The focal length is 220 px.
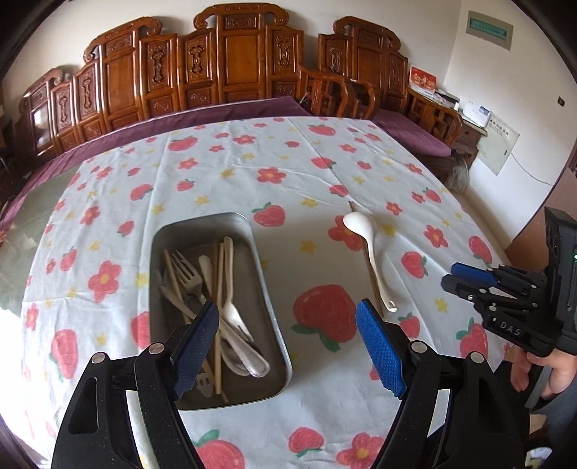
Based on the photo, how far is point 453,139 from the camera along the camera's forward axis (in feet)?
3.09

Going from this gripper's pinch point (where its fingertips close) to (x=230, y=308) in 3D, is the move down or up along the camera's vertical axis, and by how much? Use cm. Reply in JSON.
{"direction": "down", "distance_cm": 3.1}

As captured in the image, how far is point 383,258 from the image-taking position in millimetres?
308

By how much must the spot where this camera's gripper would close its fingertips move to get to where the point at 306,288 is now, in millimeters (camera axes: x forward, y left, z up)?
(140, -23, -19)

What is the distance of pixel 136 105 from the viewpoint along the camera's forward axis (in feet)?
2.73

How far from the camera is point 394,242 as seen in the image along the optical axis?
0.33 meters

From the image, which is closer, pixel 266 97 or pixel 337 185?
pixel 337 185

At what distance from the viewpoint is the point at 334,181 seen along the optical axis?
411mm

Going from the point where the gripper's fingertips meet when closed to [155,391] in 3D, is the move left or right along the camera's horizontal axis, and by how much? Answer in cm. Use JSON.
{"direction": "left", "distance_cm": 4.2}

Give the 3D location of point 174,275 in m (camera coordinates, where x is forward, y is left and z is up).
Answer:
(0.239, 0.136, -0.036)

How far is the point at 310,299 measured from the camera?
26.2 centimetres

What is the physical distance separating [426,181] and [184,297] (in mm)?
572

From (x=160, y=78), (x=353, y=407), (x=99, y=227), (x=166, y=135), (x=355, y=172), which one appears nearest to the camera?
(x=353, y=407)

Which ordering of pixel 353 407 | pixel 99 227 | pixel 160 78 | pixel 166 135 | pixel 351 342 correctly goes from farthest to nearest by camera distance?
1. pixel 160 78
2. pixel 166 135
3. pixel 99 227
4. pixel 351 342
5. pixel 353 407

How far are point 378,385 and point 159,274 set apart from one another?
282 millimetres

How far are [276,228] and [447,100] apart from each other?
1.89 metres

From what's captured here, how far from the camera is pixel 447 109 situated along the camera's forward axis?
886mm

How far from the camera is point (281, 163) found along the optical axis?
17.10 inches

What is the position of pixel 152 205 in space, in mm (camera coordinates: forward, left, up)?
(338, 241, 71)

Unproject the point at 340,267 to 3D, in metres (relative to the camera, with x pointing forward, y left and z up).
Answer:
(0.293, -0.070, -0.029)

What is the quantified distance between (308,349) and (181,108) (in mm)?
1289

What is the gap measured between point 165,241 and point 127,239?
11.2cm

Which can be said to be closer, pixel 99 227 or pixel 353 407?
pixel 353 407

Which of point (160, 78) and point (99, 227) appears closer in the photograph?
point (99, 227)

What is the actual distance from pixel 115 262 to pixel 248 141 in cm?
39.5

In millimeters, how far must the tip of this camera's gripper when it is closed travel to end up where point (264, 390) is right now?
133

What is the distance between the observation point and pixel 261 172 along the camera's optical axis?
1.345ft
